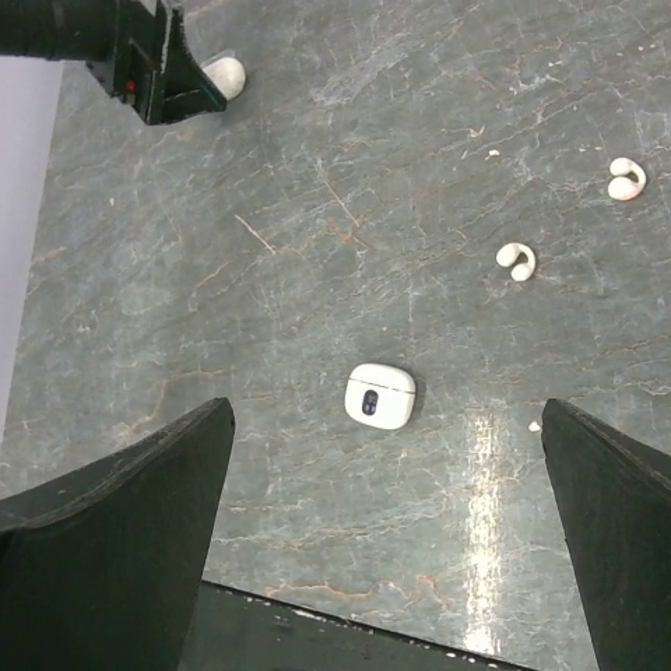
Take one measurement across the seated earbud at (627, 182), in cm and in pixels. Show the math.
Physical size ≈ 2.7 cm
Opposite edges: (626, 201), (629, 160)
Size in the image = √((629 − 626)² + (201 − 160)²) = 41 px
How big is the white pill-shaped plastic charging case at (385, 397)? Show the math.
Physical size ≈ 5.1 cm
Opposite edges: (347, 387), (412, 405)
Size in the image = √((412 − 347)² + (405 − 387)²) = 67 px
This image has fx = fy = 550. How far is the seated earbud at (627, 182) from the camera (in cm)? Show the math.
Distance = focal length × physical size ÷ size in the image = 550 × 2.7 ÷ 41 = 36.2 cm
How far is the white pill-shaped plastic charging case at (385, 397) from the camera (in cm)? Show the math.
Distance = focal length × physical size ÷ size in the image = 550 × 5.1 ÷ 67 = 41.9 cm
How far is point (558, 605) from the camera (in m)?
0.337
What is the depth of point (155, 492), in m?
0.101
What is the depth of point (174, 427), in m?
0.121
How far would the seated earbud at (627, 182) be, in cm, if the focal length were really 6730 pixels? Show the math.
Distance = focal length × physical size ÷ size in the image = 6730 × 2.7 ÷ 41 = 443.2 cm
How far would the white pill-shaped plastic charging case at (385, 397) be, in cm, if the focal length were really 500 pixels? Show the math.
Distance = focal length × physical size ÷ size in the image = 500 × 5.1 ÷ 67 = 38.1 cm
